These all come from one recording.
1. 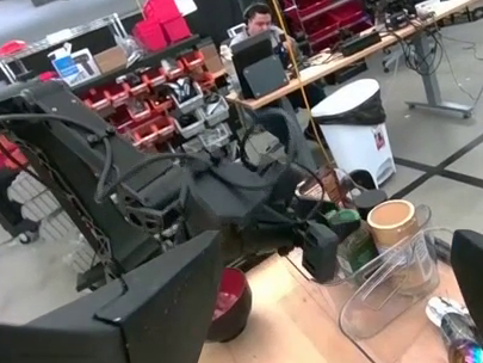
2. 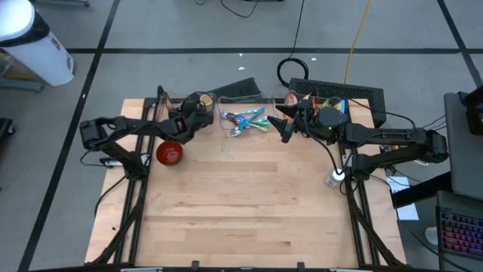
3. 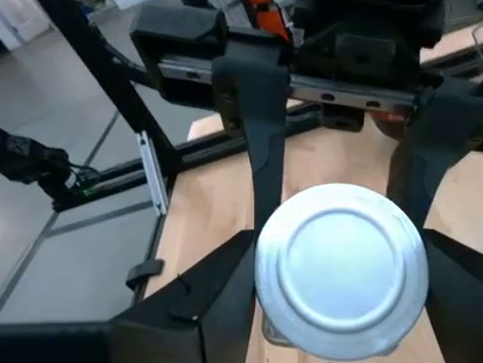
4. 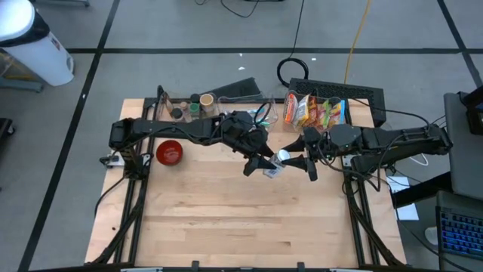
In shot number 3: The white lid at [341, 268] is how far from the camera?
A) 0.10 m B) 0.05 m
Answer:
A
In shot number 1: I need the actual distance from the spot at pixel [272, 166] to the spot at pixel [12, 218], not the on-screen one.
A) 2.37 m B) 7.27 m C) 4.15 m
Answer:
C
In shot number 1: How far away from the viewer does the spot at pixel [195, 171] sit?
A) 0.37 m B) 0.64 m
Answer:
A
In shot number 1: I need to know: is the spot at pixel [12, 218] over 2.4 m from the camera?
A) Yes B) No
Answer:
A
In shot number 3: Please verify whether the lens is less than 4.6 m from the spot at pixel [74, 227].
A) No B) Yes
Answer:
B
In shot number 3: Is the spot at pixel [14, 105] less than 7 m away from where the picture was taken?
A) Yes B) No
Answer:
A
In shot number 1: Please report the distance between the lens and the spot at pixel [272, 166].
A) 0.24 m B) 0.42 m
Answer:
B
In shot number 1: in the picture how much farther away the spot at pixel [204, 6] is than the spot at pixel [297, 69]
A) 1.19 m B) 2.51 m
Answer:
B
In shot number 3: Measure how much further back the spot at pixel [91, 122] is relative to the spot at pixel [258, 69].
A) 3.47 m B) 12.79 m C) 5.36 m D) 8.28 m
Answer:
A
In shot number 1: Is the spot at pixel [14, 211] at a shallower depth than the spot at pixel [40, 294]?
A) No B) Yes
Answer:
A
